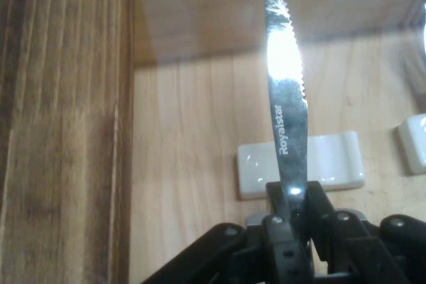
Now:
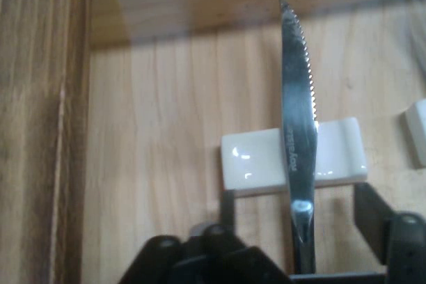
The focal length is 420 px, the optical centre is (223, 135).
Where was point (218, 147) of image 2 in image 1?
[235, 156]
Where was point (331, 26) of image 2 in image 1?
[334, 50]
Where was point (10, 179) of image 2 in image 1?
[75, 181]
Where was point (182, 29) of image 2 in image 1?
[201, 52]
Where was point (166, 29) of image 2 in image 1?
[188, 52]
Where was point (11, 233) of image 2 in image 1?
[77, 223]
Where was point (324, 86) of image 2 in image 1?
[327, 103]
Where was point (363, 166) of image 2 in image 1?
[360, 173]
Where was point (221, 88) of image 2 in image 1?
[236, 103]
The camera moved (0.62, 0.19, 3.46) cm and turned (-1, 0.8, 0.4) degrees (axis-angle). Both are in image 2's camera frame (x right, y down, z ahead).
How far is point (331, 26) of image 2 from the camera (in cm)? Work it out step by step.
In image 1: (334, 50)
Lens distortion: small
With the camera's turn undone = (334, 50) rotated by (1, -0.8, -0.4) degrees = (328, 42)
Disparity in y = 42 - 26 = 16 px
Pixels from centre = 42 - 135 = -93 px
Depth = (focal length * move down - pixels from centre * move ahead) / disparity = (420 * 0.19 - (-93) * 3.46) / 16 = (79.8 - (-321.78)) / 16 = 401.58 / 16 = 25.1 cm
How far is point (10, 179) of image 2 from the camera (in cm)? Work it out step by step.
In image 1: (75, 181)
Lens distortion: small
With the camera's turn undone = (75, 181) rotated by (1, -0.8, -0.4) degrees = (69, 175)
Disparity in x = 69 - 10 = 59 px
Pixels from centre = 69 - 223 = -154 px
Depth = (focal length * move right - pixels from centre * move ahead) / disparity = (420 * 0.62 - (-154) * 3.46) / 59 = (260.4 - (-532.84)) / 59 = 793.24 / 59 = 13.4 cm
